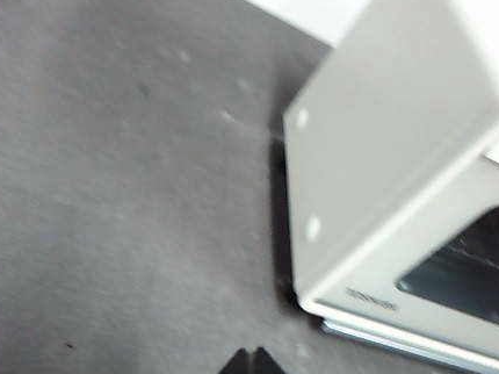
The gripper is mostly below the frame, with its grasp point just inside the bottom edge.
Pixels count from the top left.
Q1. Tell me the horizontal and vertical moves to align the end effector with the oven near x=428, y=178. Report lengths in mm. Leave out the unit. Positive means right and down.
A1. [+87, -5]

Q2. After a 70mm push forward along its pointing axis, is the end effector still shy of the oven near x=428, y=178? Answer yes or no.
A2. Yes.

